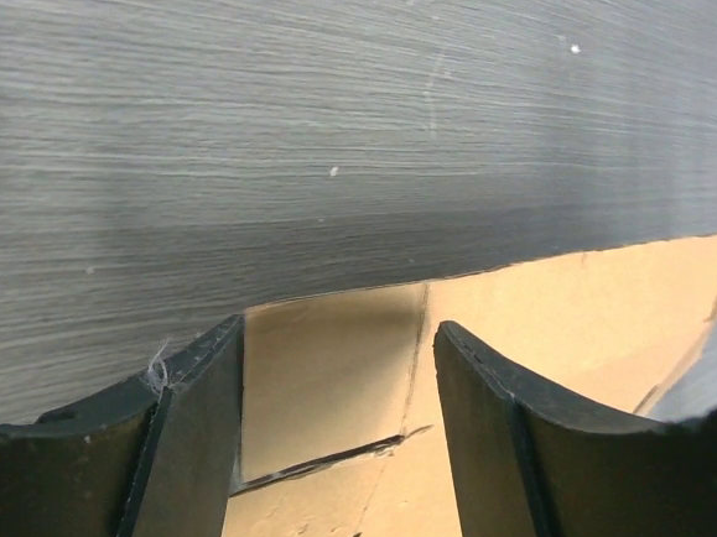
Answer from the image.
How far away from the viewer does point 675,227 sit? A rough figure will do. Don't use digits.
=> Five hundred eighteen millimetres.
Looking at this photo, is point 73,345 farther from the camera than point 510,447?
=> Yep.
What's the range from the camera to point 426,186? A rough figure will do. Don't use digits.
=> Three hundred six millimetres.
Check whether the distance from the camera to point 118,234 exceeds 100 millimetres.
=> Yep.
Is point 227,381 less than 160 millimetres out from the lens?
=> Yep.
